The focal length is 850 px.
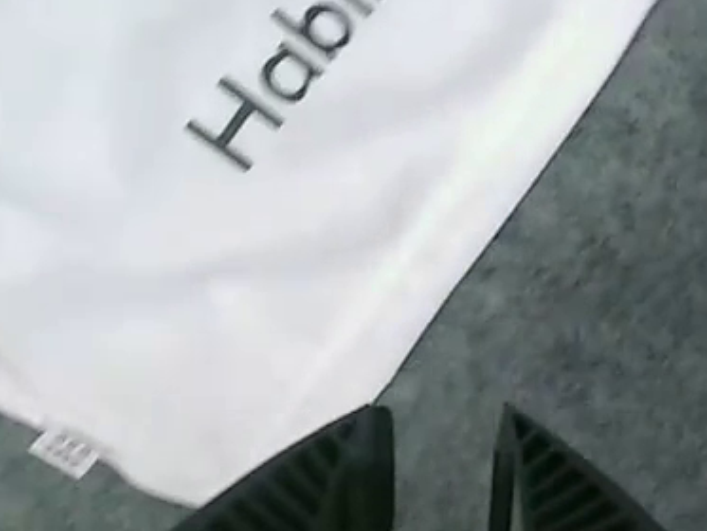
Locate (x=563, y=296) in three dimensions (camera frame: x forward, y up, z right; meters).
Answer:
(0.246, -0.009, 0.062)

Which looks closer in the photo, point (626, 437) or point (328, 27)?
point (328, 27)

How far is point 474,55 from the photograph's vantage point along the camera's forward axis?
0.758 ft

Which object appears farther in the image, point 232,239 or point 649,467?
point 649,467

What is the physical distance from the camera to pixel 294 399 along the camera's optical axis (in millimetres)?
237

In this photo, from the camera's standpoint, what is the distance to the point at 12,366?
225 mm

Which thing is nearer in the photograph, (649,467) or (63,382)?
(63,382)

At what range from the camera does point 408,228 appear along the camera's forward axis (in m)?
0.234

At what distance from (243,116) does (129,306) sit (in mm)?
56

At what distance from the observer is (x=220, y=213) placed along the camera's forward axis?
0.226 m

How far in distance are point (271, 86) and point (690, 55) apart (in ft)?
0.394

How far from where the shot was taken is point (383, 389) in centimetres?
24.0

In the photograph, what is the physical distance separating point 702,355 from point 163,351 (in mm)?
160

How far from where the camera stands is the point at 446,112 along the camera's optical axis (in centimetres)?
23.2

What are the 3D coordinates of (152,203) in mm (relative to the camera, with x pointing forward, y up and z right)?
(223, 15, -50)

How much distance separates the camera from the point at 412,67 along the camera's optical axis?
0.229m

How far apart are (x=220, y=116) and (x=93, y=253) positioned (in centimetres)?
4.7

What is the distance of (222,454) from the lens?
0.236 m

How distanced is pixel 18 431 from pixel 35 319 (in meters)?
0.029

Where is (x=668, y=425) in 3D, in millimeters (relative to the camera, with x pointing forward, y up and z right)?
(258, -50, 98)

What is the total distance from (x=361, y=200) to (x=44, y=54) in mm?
83
